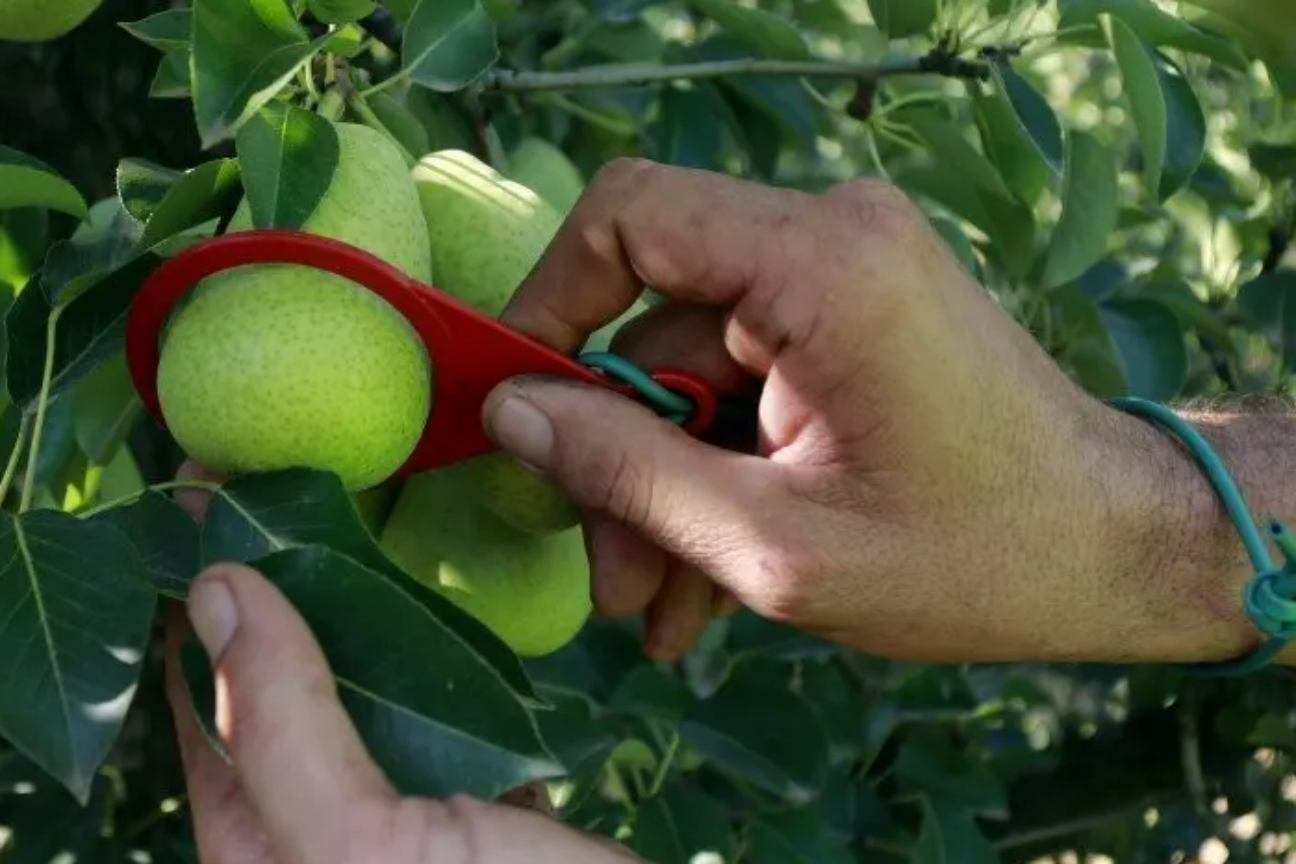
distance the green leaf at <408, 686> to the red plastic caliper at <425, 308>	0.098 metres
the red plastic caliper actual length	0.138 metres
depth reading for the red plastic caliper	0.568 metres
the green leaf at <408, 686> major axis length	0.087 metres
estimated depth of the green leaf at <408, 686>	0.514 metres
